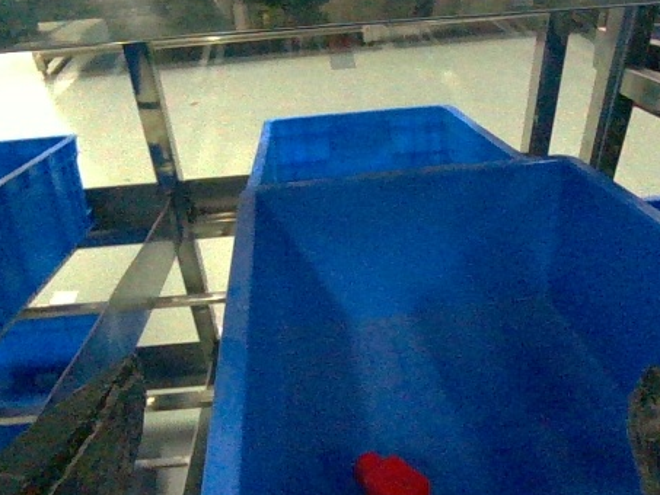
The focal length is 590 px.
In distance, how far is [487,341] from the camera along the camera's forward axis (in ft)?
2.01

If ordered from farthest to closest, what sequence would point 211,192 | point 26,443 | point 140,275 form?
1. point 211,192
2. point 140,275
3. point 26,443

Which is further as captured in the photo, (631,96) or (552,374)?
(631,96)

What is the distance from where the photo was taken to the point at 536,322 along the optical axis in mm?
634

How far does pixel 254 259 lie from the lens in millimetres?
461

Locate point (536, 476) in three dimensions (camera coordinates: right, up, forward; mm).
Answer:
(163, -181, 456)

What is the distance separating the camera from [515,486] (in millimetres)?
449

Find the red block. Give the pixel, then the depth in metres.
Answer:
(392, 488), 0.413 metres

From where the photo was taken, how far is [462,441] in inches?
19.45

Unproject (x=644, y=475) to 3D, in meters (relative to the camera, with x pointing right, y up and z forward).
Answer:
(0.051, -0.037, 0.094)

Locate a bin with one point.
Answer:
[229,363]

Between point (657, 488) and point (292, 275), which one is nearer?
point (657, 488)

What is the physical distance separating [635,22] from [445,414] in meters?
0.70

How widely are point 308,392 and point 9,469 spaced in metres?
0.50

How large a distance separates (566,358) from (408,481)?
24.8 cm

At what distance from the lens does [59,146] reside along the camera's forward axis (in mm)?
933

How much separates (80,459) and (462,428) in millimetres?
475

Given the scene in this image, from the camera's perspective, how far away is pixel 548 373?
0.56 m

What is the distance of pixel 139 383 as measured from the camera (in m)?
0.10
